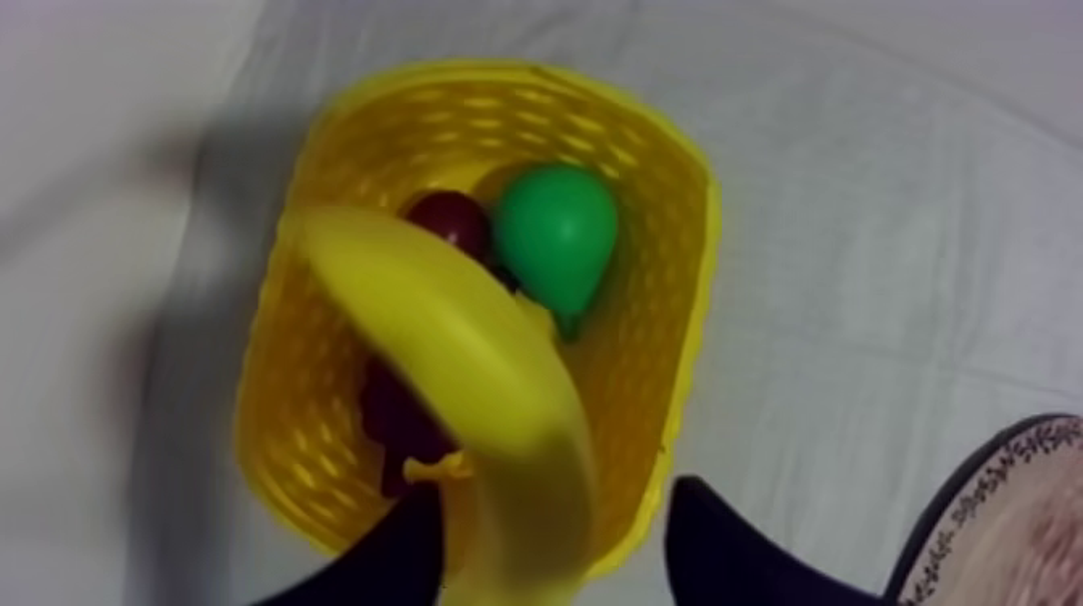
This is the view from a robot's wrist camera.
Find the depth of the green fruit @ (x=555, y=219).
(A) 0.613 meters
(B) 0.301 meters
B
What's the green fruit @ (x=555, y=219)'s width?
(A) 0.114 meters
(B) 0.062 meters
B
